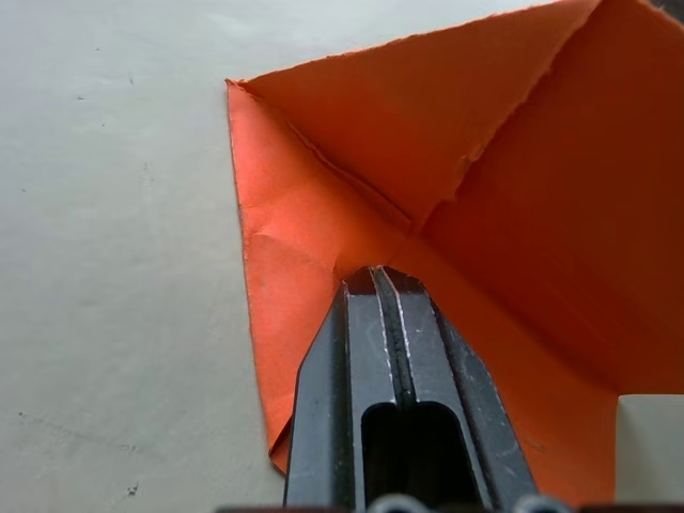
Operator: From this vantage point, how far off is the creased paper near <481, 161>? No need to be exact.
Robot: 8 centimetres.
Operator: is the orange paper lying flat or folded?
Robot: The orange paper is folded, with clear creases.
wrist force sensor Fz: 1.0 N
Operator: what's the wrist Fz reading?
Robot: 1.0 N
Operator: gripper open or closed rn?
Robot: Closed, or very nearly
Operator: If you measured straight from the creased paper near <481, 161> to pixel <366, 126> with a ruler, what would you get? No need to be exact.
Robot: 3 centimetres.
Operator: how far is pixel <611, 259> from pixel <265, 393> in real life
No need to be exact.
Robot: 7 centimetres.
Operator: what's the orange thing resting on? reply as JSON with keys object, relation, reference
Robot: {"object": "orange paper", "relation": "on", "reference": "pale grey surface"}
